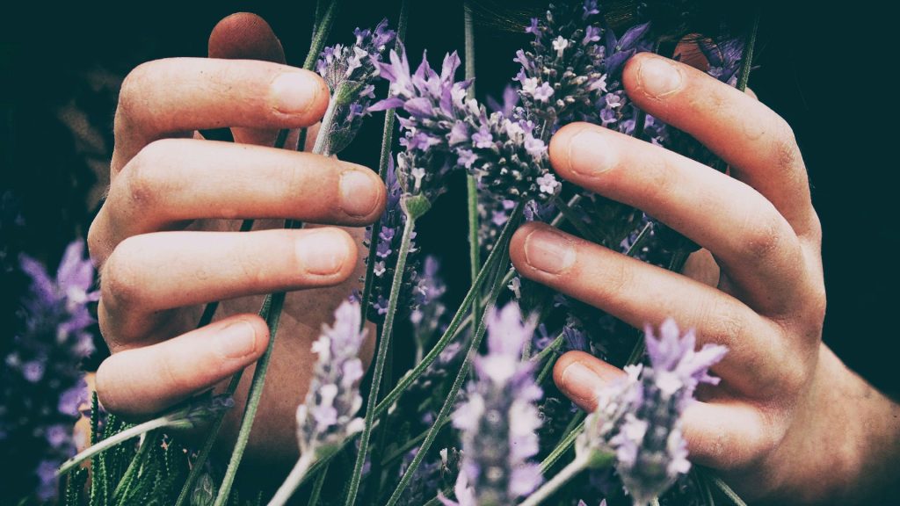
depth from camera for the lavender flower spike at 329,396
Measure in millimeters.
Roughly 118 mm.
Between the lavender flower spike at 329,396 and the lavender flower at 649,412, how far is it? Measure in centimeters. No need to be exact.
6 cm
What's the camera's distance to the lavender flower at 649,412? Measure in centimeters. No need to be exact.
It's roughly 12 cm from the lens.
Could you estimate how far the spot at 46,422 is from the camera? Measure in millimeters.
Its depth is about 150 mm.
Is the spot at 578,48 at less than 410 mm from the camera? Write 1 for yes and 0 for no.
1
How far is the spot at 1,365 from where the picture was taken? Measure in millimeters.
I'd estimate 149 mm.
